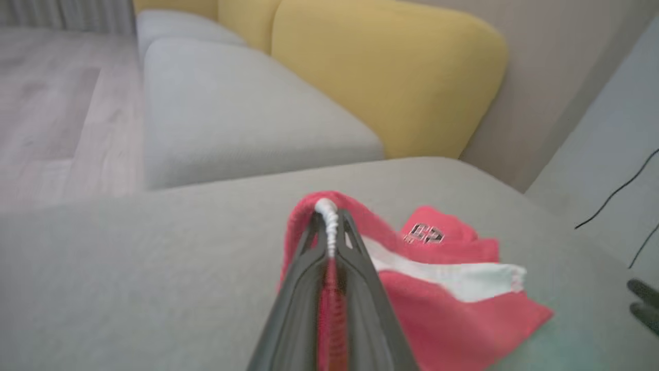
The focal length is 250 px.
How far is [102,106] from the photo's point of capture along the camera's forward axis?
117.8cm

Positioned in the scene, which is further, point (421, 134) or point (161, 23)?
point (161, 23)

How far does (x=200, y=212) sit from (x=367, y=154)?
47.2 centimetres

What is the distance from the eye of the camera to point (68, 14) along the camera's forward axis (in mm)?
2160

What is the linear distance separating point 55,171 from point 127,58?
1.597 meters

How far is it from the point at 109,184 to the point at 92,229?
76.3cm

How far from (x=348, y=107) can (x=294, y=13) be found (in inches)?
24.70

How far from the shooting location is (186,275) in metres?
0.210

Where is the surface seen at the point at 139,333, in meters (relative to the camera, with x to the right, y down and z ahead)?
(-0.132, 0.094, 0.168)

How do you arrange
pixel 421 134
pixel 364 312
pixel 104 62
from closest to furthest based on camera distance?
1. pixel 364 312
2. pixel 421 134
3. pixel 104 62

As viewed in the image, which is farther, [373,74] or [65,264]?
[373,74]

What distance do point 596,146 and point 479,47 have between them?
583 millimetres

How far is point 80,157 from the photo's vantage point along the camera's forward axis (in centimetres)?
86.7

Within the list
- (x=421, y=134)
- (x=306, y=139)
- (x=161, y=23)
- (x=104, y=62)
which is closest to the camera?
(x=306, y=139)

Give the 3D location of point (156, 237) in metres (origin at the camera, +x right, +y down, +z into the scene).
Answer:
(-0.166, 0.039, 0.237)

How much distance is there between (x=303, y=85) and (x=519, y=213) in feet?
2.510

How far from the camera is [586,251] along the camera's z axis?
410 mm

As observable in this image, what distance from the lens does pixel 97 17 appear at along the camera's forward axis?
7.528 feet

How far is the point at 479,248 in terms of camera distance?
287mm

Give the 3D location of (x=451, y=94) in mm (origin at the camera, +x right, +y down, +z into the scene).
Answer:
(321, -271, 657)

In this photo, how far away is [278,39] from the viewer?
1294 mm

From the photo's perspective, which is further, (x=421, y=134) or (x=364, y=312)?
(x=421, y=134)

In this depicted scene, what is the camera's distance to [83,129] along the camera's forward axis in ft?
3.287
